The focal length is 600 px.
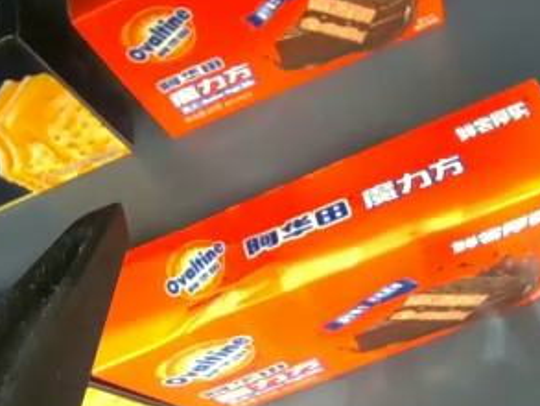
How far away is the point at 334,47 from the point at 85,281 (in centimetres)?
27.1

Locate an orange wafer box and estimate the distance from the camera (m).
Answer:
[351, 274], 0.195 m

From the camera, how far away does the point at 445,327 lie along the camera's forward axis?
257mm

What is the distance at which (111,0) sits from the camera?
0.30 metres

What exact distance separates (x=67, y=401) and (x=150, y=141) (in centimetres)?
30.1

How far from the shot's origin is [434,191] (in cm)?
18.9

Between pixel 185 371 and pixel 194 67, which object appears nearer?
pixel 185 371

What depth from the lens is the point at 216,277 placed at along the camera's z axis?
200 millimetres

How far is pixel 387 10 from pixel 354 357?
0.624 feet

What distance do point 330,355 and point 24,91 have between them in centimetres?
21.2

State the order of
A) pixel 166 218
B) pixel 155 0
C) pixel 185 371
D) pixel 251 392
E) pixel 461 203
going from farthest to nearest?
1. pixel 166 218
2. pixel 155 0
3. pixel 251 392
4. pixel 185 371
5. pixel 461 203

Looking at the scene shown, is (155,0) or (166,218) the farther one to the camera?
(166,218)

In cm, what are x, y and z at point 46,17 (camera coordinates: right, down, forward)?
(-11.8, -9.8, 34.4)

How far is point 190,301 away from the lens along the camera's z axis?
19.9 cm

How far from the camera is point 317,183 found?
0.20 meters

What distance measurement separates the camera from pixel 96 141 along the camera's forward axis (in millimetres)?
375

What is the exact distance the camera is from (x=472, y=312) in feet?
0.82

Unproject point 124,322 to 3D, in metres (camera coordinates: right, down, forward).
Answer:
(-0.048, 0.040, 0.205)
